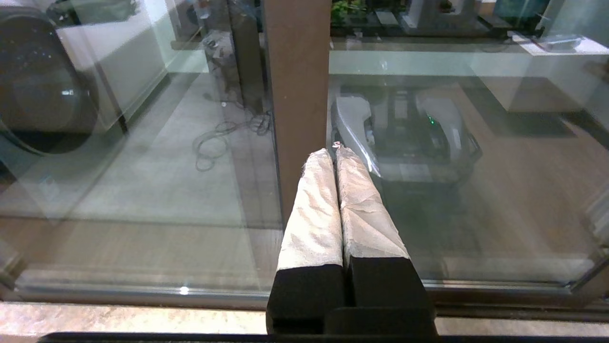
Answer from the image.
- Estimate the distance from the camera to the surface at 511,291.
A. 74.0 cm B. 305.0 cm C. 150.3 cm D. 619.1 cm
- A
